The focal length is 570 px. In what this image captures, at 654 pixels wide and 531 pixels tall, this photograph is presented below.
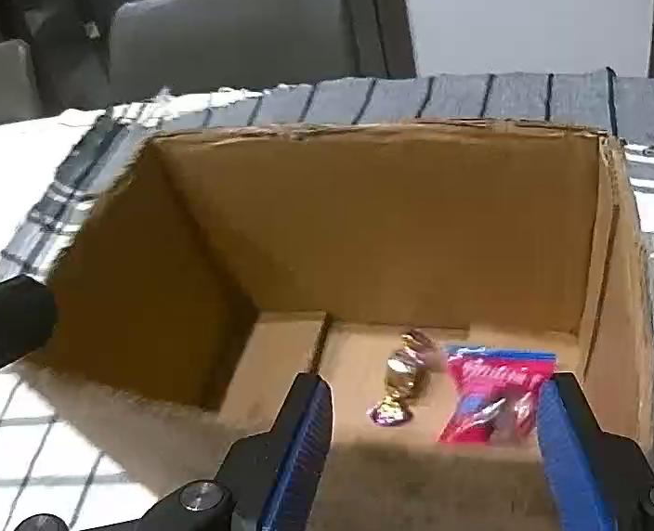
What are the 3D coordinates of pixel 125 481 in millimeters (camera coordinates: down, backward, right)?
(136, -332, -132)

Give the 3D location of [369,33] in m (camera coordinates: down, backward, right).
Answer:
(-0.603, -1.410, 0.096)

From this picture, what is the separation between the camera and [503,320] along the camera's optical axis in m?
0.318

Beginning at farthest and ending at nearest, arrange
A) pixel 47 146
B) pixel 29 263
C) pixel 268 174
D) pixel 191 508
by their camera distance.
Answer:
pixel 47 146 > pixel 29 263 > pixel 268 174 > pixel 191 508

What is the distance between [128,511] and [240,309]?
15.5 centimetres

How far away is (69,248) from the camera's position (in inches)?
9.64

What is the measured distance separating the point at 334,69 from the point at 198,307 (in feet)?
1.290

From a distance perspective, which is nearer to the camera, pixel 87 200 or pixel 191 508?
pixel 191 508

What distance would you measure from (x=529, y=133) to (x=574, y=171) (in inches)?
1.09

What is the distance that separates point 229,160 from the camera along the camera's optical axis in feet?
0.939

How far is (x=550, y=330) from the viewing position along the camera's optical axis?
1.027 feet

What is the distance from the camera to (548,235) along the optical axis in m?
0.262

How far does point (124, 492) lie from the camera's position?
32.6 centimetres

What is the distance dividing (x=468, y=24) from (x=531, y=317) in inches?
45.58

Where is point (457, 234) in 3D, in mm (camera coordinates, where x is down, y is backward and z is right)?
(-15, -279, 65)

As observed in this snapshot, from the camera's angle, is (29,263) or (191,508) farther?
(29,263)

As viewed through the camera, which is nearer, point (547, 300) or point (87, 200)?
point (547, 300)

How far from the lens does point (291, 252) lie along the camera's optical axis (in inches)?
12.91

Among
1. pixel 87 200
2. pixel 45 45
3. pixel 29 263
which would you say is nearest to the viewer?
pixel 29 263

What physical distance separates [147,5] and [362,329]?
58.3 cm

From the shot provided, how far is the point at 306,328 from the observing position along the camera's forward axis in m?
0.361

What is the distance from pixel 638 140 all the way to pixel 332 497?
39.9 cm

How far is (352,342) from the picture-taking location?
35.4cm
